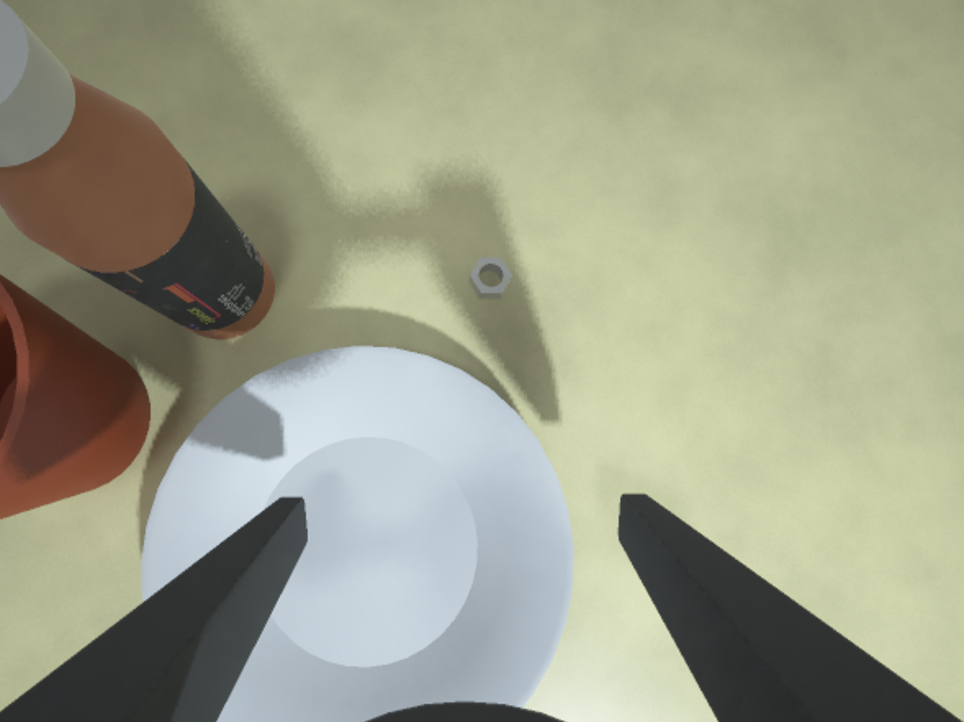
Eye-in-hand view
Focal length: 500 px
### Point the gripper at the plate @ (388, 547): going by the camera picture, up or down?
down

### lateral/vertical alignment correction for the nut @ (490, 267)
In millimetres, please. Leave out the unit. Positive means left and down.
[-13, -83]

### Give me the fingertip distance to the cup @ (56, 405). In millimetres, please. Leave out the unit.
127

